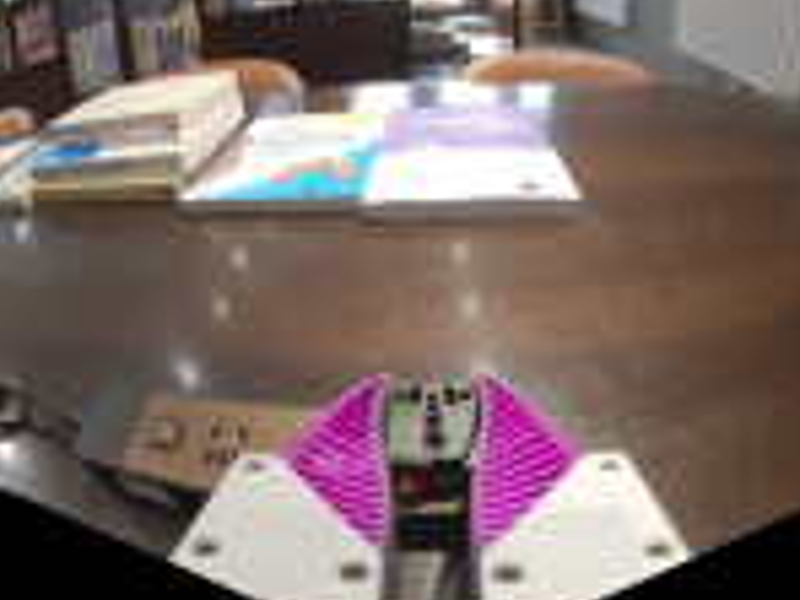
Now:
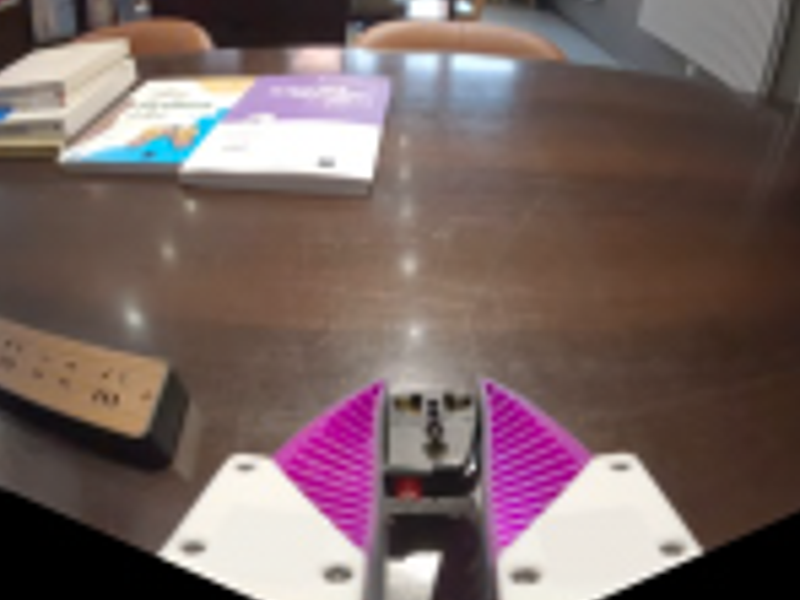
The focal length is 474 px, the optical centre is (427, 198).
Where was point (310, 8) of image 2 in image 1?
[372, 49]
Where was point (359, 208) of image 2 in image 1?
[572, 227]
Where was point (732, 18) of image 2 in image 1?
[767, 30]
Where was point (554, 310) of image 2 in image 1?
[776, 297]
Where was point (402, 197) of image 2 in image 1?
[606, 214]
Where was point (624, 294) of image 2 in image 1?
out of view
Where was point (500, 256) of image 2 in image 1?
[715, 258]
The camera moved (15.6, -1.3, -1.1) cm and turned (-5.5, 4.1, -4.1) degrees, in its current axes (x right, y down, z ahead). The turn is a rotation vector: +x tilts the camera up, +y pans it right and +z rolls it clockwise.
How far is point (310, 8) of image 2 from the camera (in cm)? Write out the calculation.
Match in image 1: (372, 49)
Lens distortion: too large to triangulate
Depth by eye ~ 152.2 cm
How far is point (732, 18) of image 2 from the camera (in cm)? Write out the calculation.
Match in image 1: (767, 30)
Lens distortion: too large to triangulate
Depth by eye ~ 212.0 cm
